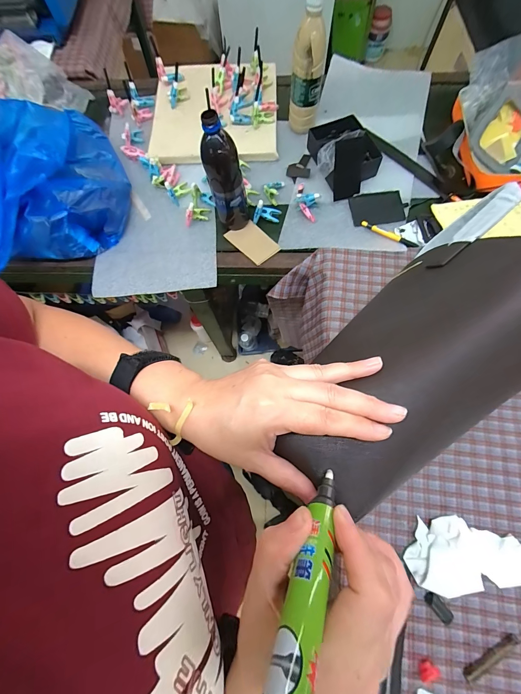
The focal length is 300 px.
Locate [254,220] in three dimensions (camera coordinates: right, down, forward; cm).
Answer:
(-1.3, -27.0, 64.3)

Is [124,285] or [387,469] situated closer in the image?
[387,469]

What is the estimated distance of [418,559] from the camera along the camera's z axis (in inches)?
16.59

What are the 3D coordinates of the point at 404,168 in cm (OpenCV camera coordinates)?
(33.4, -41.3, 69.7)

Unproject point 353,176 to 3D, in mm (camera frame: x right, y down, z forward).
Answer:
(196, -361, 636)

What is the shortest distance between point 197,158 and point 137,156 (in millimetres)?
144

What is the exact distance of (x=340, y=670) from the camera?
0.127m

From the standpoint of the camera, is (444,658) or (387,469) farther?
(444,658)

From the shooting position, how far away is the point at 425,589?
0.410 metres

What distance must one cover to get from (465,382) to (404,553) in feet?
1.098

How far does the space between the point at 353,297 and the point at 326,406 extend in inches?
15.97

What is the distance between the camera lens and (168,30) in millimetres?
1546

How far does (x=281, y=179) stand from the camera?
67.6 cm

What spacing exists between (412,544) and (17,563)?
1.587 feet

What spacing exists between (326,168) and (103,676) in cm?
73.1

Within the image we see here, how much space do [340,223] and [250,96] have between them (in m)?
0.414

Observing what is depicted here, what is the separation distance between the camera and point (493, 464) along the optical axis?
1.531 ft

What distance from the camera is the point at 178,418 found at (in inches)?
8.55

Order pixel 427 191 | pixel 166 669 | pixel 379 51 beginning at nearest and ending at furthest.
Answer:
pixel 166 669 < pixel 427 191 < pixel 379 51

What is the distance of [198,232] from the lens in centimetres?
64.4

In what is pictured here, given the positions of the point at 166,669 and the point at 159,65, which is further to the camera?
the point at 159,65

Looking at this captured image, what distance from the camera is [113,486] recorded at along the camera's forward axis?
16.5cm

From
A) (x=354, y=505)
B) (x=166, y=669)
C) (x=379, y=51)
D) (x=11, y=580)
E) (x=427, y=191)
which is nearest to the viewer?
(x=11, y=580)
